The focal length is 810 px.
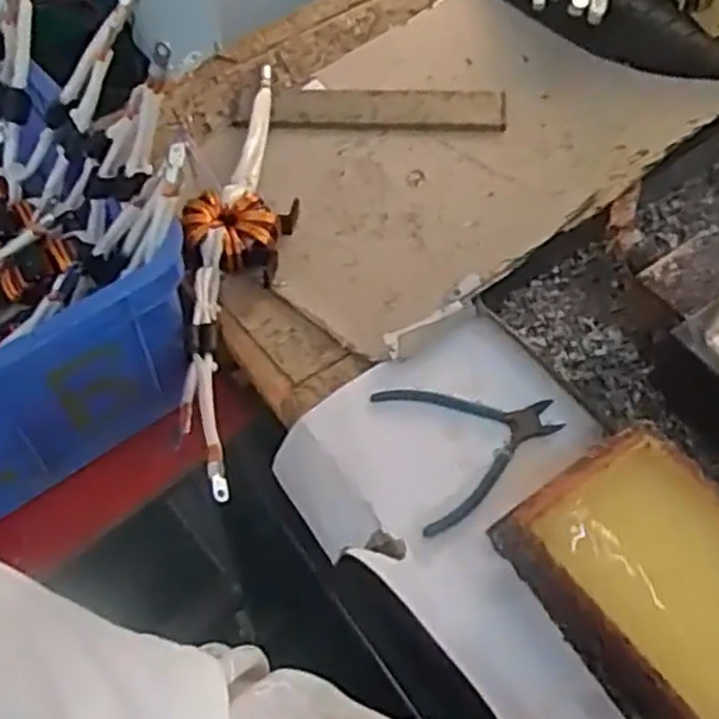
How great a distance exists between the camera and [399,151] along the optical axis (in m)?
0.882

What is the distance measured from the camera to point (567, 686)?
1.858ft

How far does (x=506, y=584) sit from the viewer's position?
603 mm

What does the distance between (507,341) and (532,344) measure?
2.3 centimetres

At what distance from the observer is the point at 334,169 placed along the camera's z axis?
867 mm

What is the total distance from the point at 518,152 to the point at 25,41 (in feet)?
1.659

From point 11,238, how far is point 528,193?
1.635 feet

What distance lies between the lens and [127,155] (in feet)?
2.023

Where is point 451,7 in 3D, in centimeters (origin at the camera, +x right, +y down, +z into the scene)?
(11.4, -43.6, 100.2)

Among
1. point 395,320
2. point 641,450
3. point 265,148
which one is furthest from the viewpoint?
point 265,148

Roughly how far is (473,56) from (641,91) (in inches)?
7.74

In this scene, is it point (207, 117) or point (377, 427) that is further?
point (207, 117)

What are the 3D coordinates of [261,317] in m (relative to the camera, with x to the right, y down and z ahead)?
(-0.093, -0.040, 0.768)

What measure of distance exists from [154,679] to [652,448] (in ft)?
1.337

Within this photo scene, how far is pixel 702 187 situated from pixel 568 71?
0.721 feet

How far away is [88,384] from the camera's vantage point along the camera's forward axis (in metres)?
0.682

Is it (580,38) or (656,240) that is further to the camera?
(580,38)

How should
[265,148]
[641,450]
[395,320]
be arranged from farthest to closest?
1. [265,148]
2. [395,320]
3. [641,450]

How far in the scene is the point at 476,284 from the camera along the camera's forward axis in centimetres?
72.0

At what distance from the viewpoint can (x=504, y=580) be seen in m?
0.605

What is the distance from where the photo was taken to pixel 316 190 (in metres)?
0.847

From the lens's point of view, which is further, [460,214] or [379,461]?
[460,214]

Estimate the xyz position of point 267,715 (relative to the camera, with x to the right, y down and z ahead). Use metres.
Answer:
(-0.037, 0.142, 0.332)
